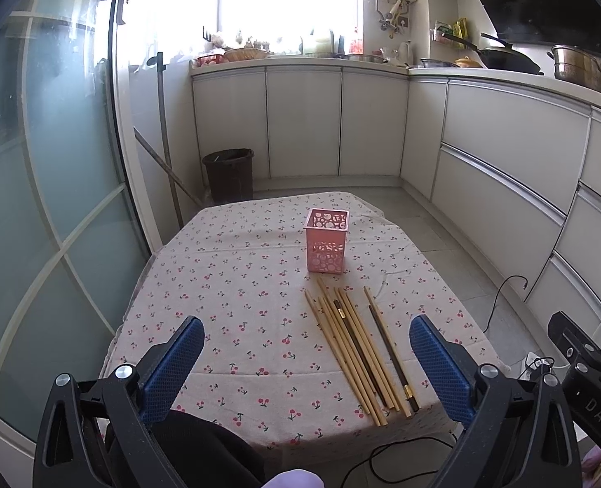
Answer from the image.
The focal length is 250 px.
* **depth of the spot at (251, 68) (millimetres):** 1071
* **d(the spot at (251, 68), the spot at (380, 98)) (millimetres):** 717
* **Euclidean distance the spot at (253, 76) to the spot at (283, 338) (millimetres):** 1271
